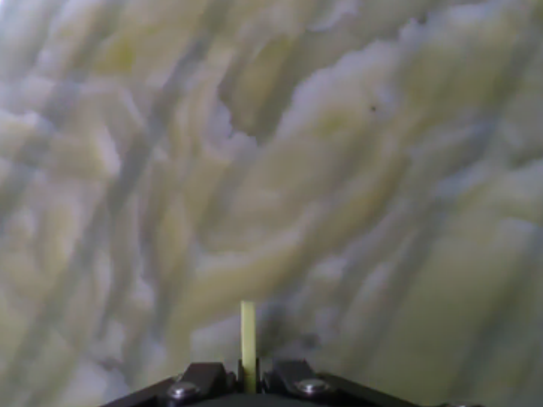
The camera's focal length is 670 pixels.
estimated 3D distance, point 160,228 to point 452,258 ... 4.6 inches
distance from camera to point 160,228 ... 10.8 inches
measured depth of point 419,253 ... 10.6 inches
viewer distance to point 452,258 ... 10.6 inches
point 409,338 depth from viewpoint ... 10.6 inches
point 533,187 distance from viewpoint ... 10.6 inches
